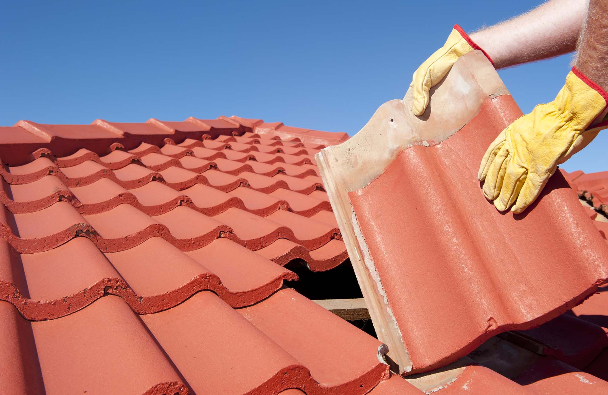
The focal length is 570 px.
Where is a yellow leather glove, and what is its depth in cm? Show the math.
Location: (440, 66)
Edges: (412, 108), (465, 33)
Size in the image = √((465 - 412)² + (108 - 33)²) = 92 px
True size ≈ 17.0 cm
Distance = focal length · true size / size in the image = 570 · 17.0 / 92 = 105.3 cm
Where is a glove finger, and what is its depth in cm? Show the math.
Location: (496, 172)
Edges: (487, 199), (505, 144)
Size in the image = √((505 - 487)² + (199 - 144)²) = 58 px
True size ≈ 9.1 cm
Distance = focal length · true size / size in the image = 570 · 9.1 / 58 = 89.4 cm
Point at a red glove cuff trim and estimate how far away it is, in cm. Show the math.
Location: (471, 42)
Edges: (454, 25), (493, 62)
Size in the image = √((493 - 454)² + (62 - 25)²) = 54 px
True size ≈ 10.3 cm
Distance = focal length · true size / size in the image = 570 · 10.3 / 54 = 108.7 cm
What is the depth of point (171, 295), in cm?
88.9
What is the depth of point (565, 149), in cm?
84.5
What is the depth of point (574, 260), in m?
0.817
